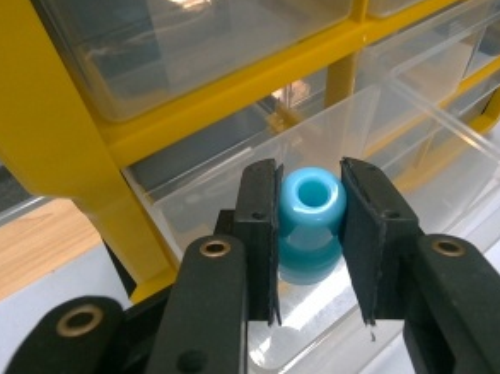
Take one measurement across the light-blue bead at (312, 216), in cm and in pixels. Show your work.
Physical size ≈ 2.9 cm
Edges: (312, 168), (312, 282)
Size in pixels = 282 − 168 = 114 px
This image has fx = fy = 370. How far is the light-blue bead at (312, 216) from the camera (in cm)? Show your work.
Depth = focal length × physical size ÷ size in pixels = 370 × 2.9 ÷ 114 = 9.4 cm
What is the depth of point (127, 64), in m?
0.111
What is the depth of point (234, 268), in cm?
6.4
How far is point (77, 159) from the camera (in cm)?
10.7
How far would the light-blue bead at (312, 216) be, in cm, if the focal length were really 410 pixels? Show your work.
Depth = focal length × physical size ÷ size in pixels = 410 × 2.9 ÷ 114 = 10.4 cm
